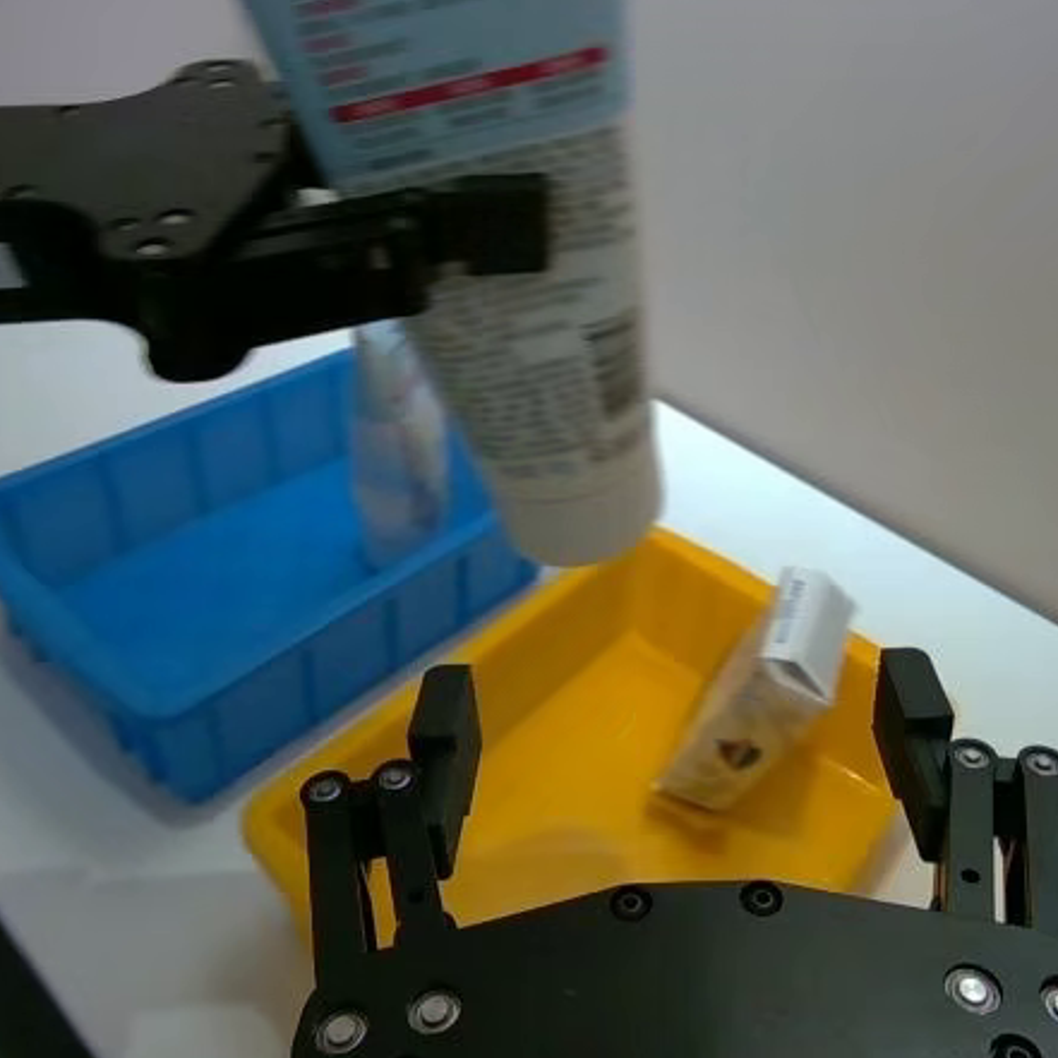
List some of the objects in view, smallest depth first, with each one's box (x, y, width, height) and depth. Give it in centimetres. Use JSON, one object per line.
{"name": "small white box", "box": [655, 569, 199, 242], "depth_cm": 36.3}
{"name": "yellow plastic bin", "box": [242, 533, 653, 395], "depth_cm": 47.8}

